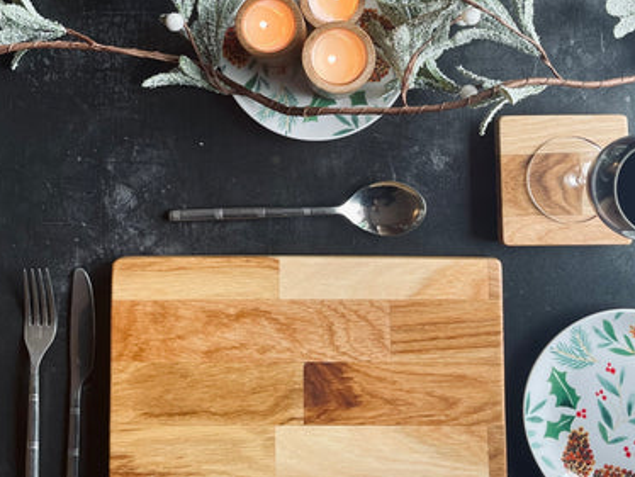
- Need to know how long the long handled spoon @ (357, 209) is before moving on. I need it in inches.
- 8.0 inches
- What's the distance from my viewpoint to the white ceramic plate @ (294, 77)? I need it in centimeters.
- 93.0 centimeters
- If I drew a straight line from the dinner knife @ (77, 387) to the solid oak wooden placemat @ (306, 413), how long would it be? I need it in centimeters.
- 17.9 centimeters
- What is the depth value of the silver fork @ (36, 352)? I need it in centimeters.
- 93.2 centimeters
